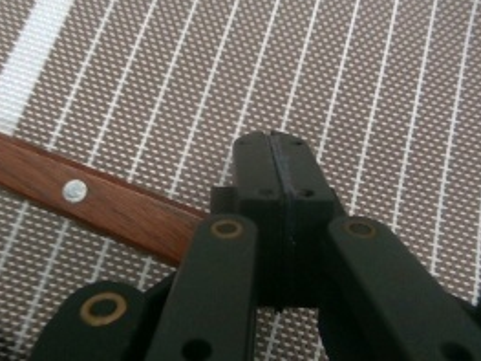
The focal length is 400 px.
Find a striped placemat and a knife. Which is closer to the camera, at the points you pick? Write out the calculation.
Striped placemat: pixel (128, 41), depth ≈ 12.6 cm
Knife: pixel (117, 209), depth ≈ 10.5 cm
Comparison: 10.5 < 12.6
Closer: knife
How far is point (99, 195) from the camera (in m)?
0.11
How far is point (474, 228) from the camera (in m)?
0.12
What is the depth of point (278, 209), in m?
0.07
